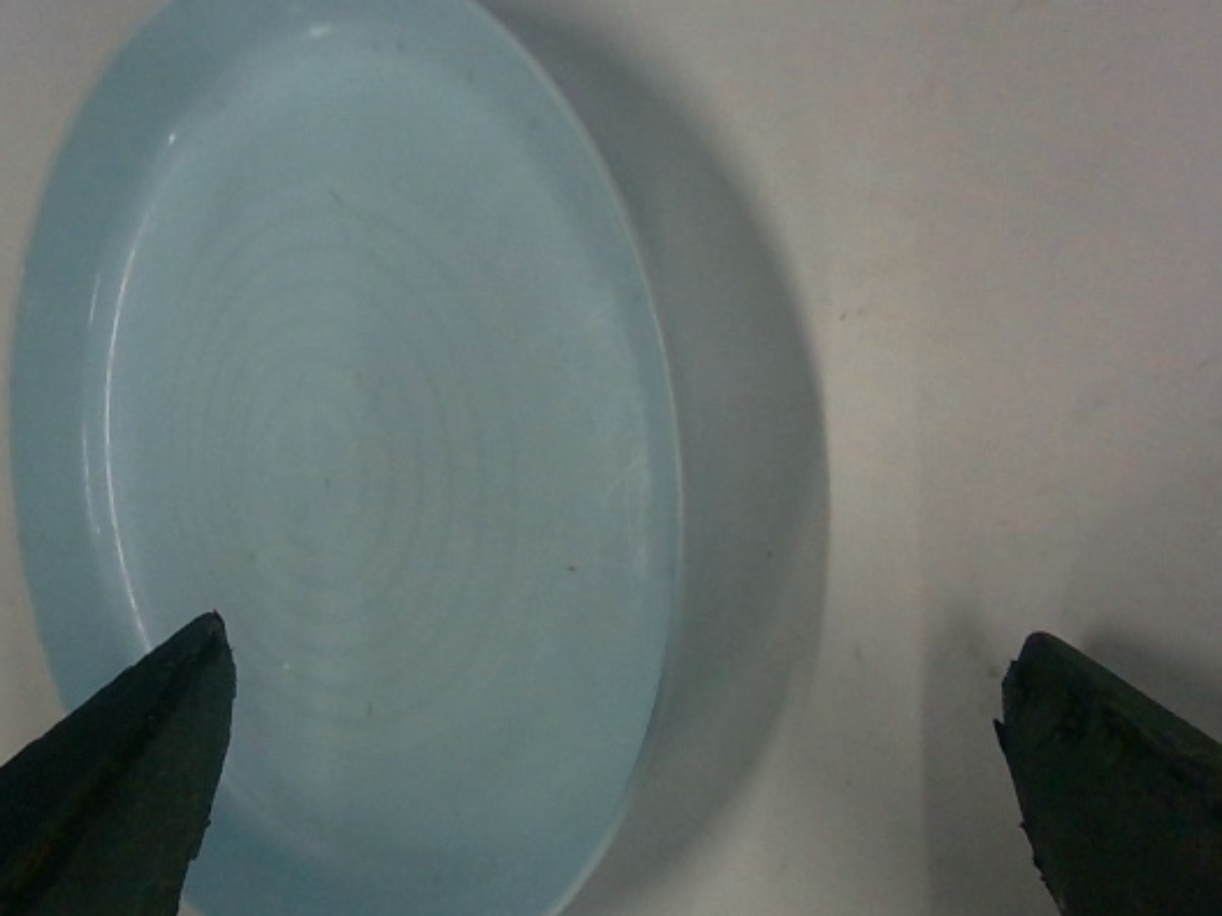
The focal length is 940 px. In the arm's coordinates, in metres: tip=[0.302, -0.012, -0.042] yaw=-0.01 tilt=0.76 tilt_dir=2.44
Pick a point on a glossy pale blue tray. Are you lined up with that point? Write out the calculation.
Glossy pale blue tray: at (344, 397)
Going straight down, the gripper lands at: (753, 596)
Gap right in the image ≈ -0.079 m
Gap up in the image ≈ 0.026 m
Image right, in the arm's axes = (cos(yaw), sin(yaw)) = (cos(-0.01), sin(-0.01)) = (1.000, -0.010)
Image up, in the arm's axes = (-sin(yaw), cos(yaw)) = (0.010, 1.000)
Move = gap right * image right + gap up * image up = -0.079 * (1.000, -0.010) + 0.026 * (0.010, 1.000) = (-0.079, 0.027) m
Target = tip + move = (0.302, -0.012) + (-0.079, 0.027) = (0.223, 0.015) m
Distance to move = sqrt((-0.079)^2 + 0.027^2) = 0.083 m
Lined up (within 0.02 m)? 0.083 >= 0.02, so no
